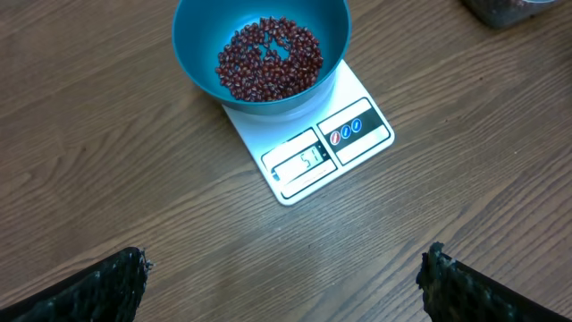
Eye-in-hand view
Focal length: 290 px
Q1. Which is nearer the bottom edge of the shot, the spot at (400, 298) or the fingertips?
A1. The spot at (400, 298) is closer to the bottom edge than the fingertips.

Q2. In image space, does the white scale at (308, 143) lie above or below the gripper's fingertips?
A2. In the camera image, the white scale at (308, 143) is above the gripper's fingertips.

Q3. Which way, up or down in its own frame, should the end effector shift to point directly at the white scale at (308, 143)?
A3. The gripper should go down.

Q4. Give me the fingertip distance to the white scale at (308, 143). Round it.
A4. 0.24 metres away.

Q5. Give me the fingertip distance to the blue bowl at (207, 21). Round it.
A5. 0.30 metres away.

